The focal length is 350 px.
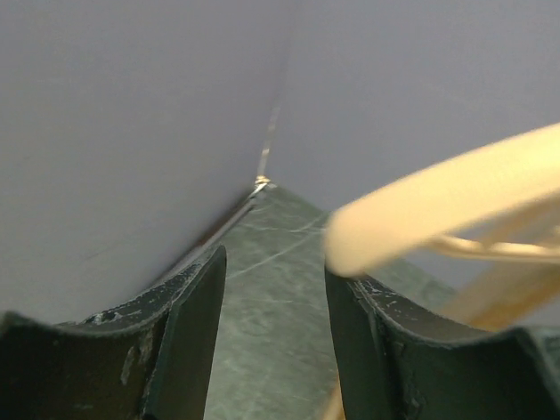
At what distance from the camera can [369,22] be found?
464mm

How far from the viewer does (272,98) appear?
57.7 cm

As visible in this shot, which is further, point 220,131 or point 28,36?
point 220,131

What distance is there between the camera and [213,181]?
53.9 cm

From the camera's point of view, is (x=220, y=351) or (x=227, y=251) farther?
(x=227, y=251)

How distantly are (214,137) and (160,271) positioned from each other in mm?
228

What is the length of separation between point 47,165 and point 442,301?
61.7 cm

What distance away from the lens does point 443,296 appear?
62.3 centimetres

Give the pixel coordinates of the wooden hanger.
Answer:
[458,197]

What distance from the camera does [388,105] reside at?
0.517m

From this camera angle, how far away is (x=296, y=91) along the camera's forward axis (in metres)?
0.580

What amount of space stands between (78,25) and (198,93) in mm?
162

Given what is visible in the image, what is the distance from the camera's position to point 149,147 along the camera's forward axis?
36.4 cm

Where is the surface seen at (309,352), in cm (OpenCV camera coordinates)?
(4.2, 20.7, 50.1)

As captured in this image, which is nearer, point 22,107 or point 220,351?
point 22,107

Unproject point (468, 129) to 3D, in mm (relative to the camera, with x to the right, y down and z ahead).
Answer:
(262, -112, 482)

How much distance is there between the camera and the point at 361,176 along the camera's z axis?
613 millimetres

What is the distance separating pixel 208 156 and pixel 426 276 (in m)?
0.451
